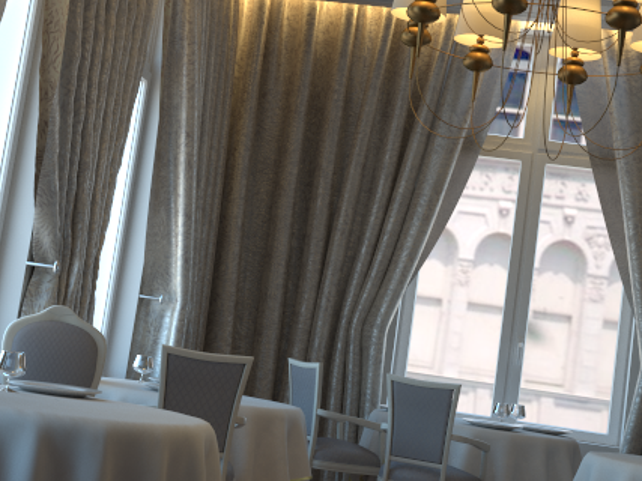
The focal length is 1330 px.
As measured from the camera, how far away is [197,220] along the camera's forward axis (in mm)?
10065

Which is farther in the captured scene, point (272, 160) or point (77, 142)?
point (272, 160)

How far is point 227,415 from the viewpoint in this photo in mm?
6837

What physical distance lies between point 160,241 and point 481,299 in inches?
331

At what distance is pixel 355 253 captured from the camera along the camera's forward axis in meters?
10.9

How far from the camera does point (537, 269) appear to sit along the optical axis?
17.4m

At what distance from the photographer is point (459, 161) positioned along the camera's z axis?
10938 mm

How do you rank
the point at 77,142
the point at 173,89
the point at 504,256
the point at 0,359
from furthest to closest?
the point at 504,256 → the point at 173,89 → the point at 77,142 → the point at 0,359

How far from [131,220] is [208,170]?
0.76 metres

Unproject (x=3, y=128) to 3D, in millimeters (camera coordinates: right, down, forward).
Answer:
(-1785, -631, 7463)

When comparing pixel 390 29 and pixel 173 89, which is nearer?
pixel 173 89

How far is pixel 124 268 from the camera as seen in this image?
9868 millimetres

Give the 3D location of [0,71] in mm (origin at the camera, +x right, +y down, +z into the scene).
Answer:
(-1843, -973, 7611)

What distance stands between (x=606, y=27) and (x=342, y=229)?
8.79ft

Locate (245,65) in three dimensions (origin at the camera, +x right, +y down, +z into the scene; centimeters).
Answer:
(-63, -147, 1109)

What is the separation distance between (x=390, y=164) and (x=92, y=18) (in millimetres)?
3896

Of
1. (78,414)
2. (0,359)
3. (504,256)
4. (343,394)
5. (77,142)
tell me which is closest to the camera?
(78,414)

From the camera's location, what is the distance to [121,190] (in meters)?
9.90

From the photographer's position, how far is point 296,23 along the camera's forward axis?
1123cm

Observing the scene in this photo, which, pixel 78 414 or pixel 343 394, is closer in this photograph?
pixel 78 414

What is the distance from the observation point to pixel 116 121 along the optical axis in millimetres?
7983

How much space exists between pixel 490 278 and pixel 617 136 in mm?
7014

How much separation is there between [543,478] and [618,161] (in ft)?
9.38
